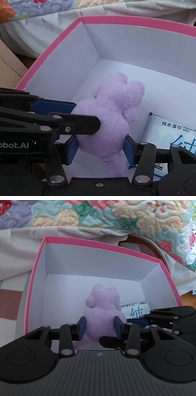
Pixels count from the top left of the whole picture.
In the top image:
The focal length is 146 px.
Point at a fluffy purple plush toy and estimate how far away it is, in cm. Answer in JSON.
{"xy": [113, 105], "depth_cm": 14.2}
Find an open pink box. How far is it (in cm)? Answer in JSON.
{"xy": [158, 22], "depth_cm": 14.8}
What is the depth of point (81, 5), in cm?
23.8
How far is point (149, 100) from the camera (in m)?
0.221
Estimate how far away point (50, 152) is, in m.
0.085
